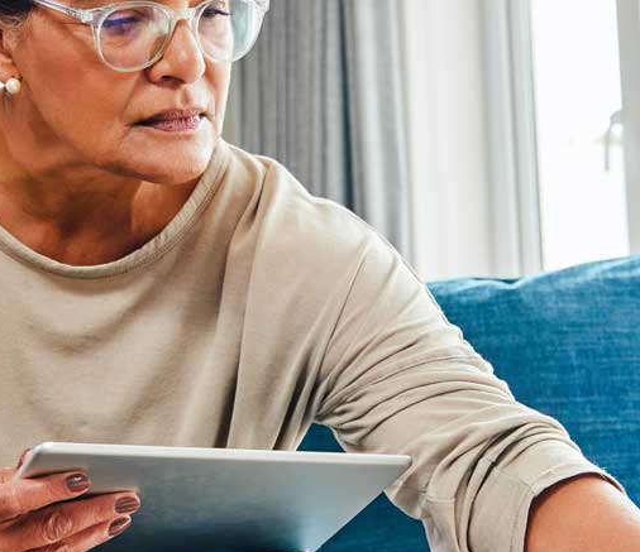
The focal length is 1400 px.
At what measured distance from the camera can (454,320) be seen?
1.63 m

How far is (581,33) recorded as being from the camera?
2.92m

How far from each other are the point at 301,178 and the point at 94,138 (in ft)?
6.44

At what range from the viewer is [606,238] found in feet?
9.32

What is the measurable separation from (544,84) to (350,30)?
0.43 meters

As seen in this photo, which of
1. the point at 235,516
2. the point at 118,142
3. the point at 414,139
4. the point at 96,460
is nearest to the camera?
the point at 96,460

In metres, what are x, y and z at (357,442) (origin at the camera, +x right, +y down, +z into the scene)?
(0.03, 0.14, 1.14)

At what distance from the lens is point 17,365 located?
114cm

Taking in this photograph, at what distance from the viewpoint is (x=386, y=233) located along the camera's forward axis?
291 centimetres

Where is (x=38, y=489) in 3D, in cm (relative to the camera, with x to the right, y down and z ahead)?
(-16, 12, 82)

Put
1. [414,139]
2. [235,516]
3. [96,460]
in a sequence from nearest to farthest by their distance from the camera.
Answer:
1. [96,460]
2. [235,516]
3. [414,139]

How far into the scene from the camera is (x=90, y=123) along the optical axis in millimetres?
1137

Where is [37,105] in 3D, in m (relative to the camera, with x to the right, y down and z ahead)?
(-0.24, -0.14, 1.19)

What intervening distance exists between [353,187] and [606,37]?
607 mm

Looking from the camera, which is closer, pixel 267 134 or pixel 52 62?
pixel 52 62

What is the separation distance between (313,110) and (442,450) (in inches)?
82.1

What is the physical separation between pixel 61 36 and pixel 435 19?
205 centimetres

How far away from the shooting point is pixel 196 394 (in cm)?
116

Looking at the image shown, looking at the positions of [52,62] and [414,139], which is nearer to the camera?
[52,62]

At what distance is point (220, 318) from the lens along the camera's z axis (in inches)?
46.6

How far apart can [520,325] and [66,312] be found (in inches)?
25.6

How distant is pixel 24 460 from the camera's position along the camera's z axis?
0.78 m
